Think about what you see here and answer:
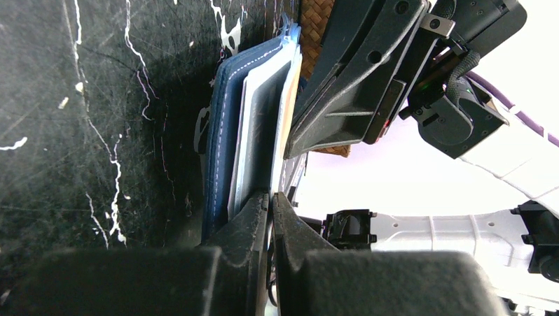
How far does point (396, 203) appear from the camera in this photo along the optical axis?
0.763 metres

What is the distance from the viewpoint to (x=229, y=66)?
9.6 centimetres

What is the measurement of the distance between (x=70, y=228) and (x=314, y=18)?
0.317 meters

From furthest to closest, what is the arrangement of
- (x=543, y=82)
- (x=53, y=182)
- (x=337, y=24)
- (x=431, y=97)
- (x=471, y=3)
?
(x=543, y=82), (x=431, y=97), (x=471, y=3), (x=337, y=24), (x=53, y=182)

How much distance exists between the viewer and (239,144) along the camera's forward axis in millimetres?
108

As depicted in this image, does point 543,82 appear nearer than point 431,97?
No

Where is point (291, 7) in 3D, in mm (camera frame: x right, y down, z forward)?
(11, -140, 281)

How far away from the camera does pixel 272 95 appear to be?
4.87 inches

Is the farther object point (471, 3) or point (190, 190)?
point (471, 3)

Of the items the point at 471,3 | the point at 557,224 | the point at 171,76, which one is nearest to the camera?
the point at 171,76

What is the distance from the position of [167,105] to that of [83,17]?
41 millimetres

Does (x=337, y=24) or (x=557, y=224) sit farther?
(x=557, y=224)

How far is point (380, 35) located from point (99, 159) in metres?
0.171

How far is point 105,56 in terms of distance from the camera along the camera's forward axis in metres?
0.072

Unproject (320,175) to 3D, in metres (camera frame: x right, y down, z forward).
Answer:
(0.105, 0.046, 0.781)

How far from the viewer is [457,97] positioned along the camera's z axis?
0.269m

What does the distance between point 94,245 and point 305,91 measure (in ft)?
0.464

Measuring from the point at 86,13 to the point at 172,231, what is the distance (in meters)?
0.085

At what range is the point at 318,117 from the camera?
0.594ft

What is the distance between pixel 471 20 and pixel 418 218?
11.72 inches

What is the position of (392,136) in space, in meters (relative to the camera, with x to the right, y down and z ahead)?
(0.257, -0.049, 0.691)

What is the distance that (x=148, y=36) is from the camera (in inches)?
3.42

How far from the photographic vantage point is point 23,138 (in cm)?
5.6
